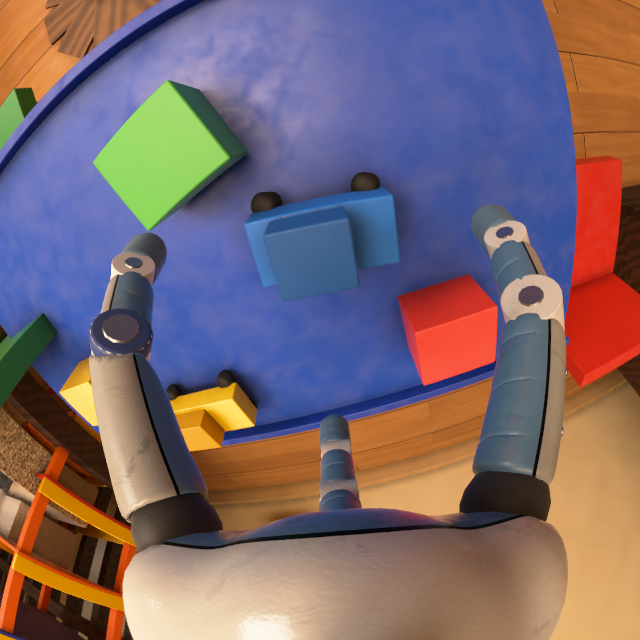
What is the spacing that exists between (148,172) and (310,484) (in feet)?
5.92

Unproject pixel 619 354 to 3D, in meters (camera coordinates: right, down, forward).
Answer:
(0.614, 0.071, 0.405)

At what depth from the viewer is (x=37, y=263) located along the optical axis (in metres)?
0.28

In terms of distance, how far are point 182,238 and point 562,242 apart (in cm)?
45.1

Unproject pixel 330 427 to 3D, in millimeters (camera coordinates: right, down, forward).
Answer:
(6, 63, 171)

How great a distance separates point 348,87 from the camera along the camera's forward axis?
209 mm

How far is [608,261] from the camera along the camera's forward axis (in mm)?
552

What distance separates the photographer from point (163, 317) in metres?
0.34

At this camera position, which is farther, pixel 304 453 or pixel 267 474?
pixel 267 474

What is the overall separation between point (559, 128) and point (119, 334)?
0.41 meters

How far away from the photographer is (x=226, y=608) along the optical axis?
20 mm

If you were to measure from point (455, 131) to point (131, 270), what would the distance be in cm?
28.8

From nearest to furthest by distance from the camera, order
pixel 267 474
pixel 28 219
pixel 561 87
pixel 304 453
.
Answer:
pixel 561 87 < pixel 28 219 < pixel 304 453 < pixel 267 474

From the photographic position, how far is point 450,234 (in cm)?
29.2

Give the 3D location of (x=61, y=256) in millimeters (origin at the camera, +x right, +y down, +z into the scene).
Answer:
(-325, -80, 279)

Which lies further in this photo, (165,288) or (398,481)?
(398,481)

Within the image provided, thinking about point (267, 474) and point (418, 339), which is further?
point (267, 474)

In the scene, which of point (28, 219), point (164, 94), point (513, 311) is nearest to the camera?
point (513, 311)

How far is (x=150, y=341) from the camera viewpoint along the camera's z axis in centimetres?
7.0

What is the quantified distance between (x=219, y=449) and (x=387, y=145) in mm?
1569

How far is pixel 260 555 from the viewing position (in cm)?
2.5

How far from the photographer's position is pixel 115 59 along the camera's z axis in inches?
6.54

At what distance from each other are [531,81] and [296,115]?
0.25 m
